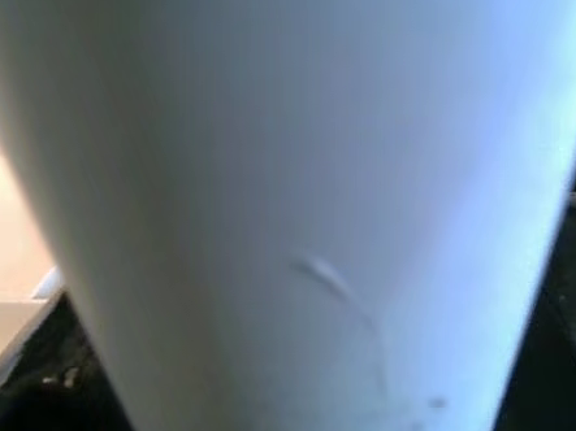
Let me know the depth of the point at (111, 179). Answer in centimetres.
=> 5.7 centimetres
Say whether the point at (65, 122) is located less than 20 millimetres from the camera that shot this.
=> no
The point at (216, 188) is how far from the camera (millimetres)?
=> 54 millimetres
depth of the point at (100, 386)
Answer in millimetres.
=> 65 millimetres
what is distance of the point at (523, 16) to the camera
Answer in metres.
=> 0.053 metres
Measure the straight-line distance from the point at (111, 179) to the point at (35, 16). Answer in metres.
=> 0.018 metres
